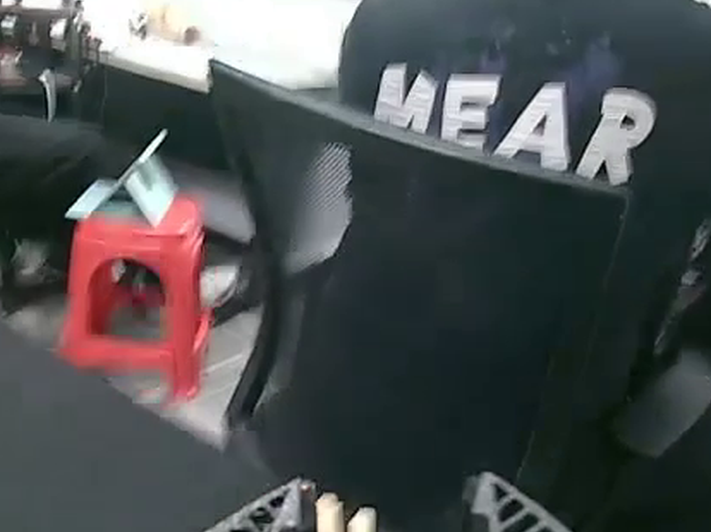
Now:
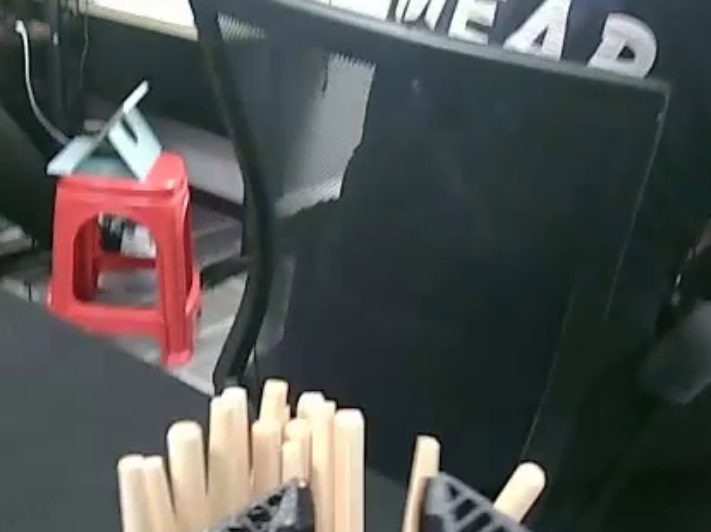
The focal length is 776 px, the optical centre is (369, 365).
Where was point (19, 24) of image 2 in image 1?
[43, 74]
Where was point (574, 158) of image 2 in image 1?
[550, 247]
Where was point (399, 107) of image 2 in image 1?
[395, 193]
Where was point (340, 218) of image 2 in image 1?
[339, 285]
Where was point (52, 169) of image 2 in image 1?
[70, 212]
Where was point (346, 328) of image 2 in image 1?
[344, 383]
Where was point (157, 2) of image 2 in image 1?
[173, 54]
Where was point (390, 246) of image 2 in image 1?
[386, 312]
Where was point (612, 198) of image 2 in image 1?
[583, 282]
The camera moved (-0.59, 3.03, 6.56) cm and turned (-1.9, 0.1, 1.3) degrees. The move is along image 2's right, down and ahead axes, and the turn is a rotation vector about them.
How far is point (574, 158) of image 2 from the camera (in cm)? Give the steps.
In image 1: (550, 247)
Lens distortion: small
Without the rotation = (550, 247) rotated by (1.9, -0.1, -1.3) degrees = (547, 216)
Parallax in y = 216 − 158 = 58 px
Pixels from centre = 216 − 365 = -149 px
Depth = (focal length × move down − pixels from centre × move ahead) / parallax = (776 × 3.03 − (-149) × 6.56) / 58 = (2351.28 − (-977.44)) / 58 = 3328.72 / 58 = 57.4 cm
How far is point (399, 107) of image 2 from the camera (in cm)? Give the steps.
In image 1: (395, 193)
Lens distortion: small
Without the rotation = (395, 193) rotated by (1.9, -0.1, -1.3) degrees = (390, 165)
Parallax in y = 165 − 107 = 58 px
Pixels from centre = 165 − 365 = -200 px
Depth = (focal length × move down − pixels from centre × move ahead) / parallax = (776 × 3.03 − (-200) × 6.56) / 58 = (2351.28 − (-1312)) / 58 = 3663.28 / 58 = 63.2 cm
